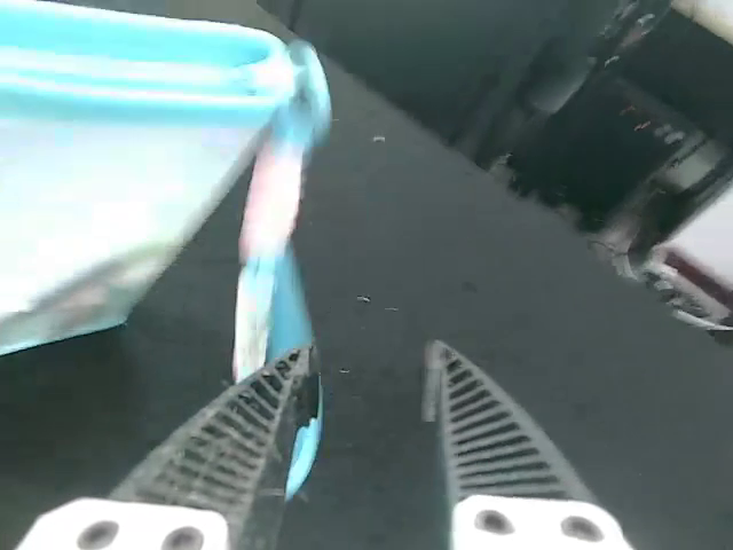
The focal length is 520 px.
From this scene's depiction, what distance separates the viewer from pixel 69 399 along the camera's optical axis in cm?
26.9

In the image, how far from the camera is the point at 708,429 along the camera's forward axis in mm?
349

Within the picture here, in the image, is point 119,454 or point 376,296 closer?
point 119,454

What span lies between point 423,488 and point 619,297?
0.732ft

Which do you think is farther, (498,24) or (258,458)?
(498,24)

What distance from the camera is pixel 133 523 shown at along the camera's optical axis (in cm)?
7.4

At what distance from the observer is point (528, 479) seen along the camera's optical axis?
0.087 m

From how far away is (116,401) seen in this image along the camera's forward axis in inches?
10.77

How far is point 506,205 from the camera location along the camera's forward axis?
0.430 meters

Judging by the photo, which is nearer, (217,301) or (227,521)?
(227,521)

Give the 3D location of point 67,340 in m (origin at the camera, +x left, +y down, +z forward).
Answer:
(0.160, 0.039, 0.285)

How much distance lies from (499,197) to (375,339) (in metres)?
0.183

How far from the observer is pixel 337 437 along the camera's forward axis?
0.290 m

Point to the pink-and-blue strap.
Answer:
[274, 265]

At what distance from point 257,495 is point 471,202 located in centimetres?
36.3

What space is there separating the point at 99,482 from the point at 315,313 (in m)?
0.146

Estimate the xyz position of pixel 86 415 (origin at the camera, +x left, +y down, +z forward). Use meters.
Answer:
(0.140, 0.075, 0.266)

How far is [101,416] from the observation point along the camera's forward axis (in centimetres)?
26.8
